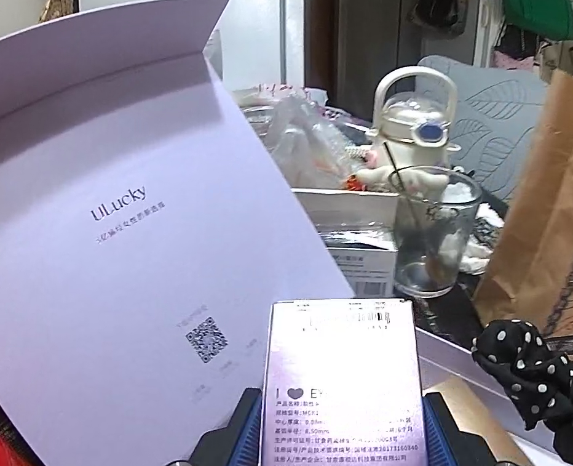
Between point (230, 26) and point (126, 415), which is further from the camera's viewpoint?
point (230, 26)

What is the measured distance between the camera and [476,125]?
2.135ft

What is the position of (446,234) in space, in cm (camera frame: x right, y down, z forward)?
(14.7, -0.2, 33.0)

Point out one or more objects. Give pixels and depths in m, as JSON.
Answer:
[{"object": "small purple carton", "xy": [345, 439], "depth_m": 0.096}, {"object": "open lilac gift box", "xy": [95, 229], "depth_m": 0.183}, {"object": "scrunchie", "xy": [544, 371], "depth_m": 0.091}]

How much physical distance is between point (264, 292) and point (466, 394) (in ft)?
0.48

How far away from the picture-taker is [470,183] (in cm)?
35.6

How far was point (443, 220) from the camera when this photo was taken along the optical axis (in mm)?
324

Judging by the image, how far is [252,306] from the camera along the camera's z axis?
21.9cm

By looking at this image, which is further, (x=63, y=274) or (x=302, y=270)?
(x=302, y=270)

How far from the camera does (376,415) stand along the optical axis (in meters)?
0.10

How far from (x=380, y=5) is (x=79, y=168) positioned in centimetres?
330.6

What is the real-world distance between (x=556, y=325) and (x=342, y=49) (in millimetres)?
3746

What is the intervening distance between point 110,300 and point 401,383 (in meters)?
0.14

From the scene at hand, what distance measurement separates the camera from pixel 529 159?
0.23 meters

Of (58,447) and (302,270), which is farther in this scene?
(302,270)

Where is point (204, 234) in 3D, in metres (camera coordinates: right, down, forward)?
(-0.048, 0.000, 0.217)

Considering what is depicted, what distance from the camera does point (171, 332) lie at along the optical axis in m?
0.19

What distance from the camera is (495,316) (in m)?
0.28
